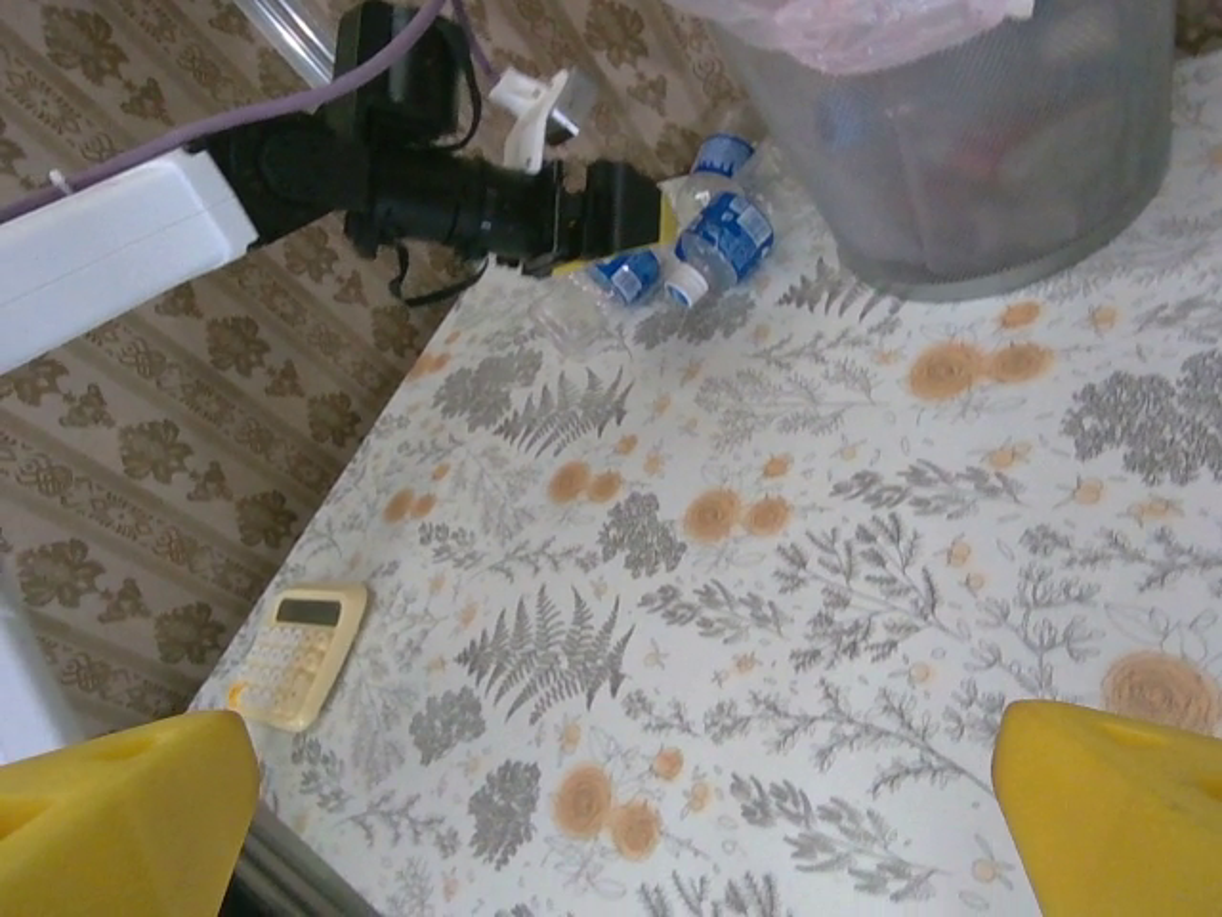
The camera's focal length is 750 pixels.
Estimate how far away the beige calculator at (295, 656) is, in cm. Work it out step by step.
Actual size: about 12.5 cm
Endpoints: (263, 721), (332, 582)
Apparent size = sqrt((332 - 263)^2 + (721 - 582)^2) = 155 px
Depth = focal length * actual size / apparent size = 750 * 12.5 / 155 = 60.5 cm
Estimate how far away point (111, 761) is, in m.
0.076
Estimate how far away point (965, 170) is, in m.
0.408
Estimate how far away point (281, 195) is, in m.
0.387
